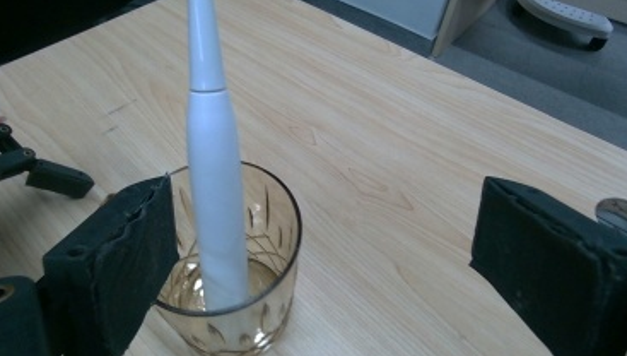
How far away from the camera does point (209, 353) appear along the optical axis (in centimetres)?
19.7

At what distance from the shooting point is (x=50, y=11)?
3.855ft

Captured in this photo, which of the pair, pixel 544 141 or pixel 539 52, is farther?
pixel 539 52

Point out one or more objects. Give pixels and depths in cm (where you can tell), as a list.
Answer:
- white electric toothbrush (214,178): 16.2 cm
- amber glass tumbler (234,308)

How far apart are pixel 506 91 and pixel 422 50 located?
32.7 cm

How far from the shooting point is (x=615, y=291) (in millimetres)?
63

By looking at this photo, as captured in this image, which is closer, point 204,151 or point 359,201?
point 204,151

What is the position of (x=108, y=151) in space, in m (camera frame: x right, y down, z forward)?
(-0.177, -0.023, 0.310)

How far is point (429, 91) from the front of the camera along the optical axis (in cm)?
38.5

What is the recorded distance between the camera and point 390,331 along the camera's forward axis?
238 mm

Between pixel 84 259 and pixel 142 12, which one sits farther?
pixel 142 12

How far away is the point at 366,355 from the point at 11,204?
281 millimetres

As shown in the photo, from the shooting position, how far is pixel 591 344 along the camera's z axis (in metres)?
0.067

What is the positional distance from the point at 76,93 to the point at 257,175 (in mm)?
277

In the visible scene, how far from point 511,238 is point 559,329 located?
19 millimetres

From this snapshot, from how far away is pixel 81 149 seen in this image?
309mm

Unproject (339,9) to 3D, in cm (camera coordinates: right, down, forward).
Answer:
(10.1, -67.8, 148.7)

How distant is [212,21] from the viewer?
0.144 meters
